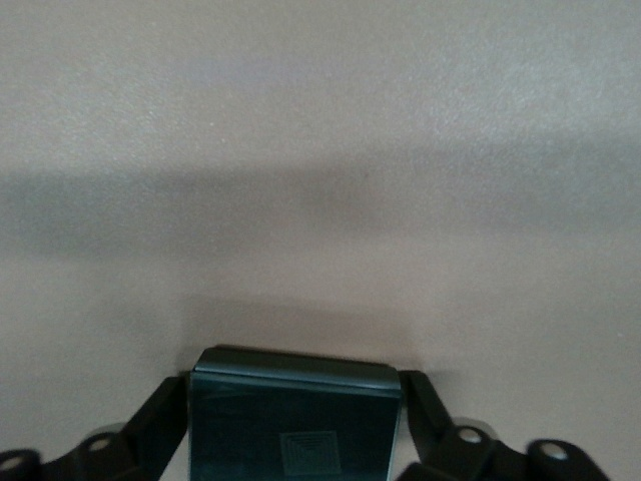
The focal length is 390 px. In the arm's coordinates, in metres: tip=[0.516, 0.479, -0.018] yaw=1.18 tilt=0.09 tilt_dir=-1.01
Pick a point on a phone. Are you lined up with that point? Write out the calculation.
Phone: pixel (294, 425)
Spot straight below the gripper: (297, 383)
Gap right in the image ≈ 0.003 m
Gap up in the image ≈ 0.007 m (measured in the arm's xy plane; from this camera angle, the point appears below the landing spot)
Image right, in the arm's axes = (cos(yaw), sin(yaw)) = (cos(1.18), sin(1.18)) = (0.381, 0.925)
Image up, in the arm's axes = (-sin(yaw), cos(yaw)) = (-0.925, 0.381)
Move = gap right × image right + gap up × image up = 0.003 × (0.381, 0.925) + 0.007 × (-0.925, 0.381) = (-0.005, 0.005) m
Target = tip + move = (0.516, 0.479) + (-0.005, 0.005) = (0.511, 0.484) m
Distance to move = √((-0.005)² + 0.005²) = 0.007 m
Lined up (within 0.02 m)? 0.007 < 0.02, so yes
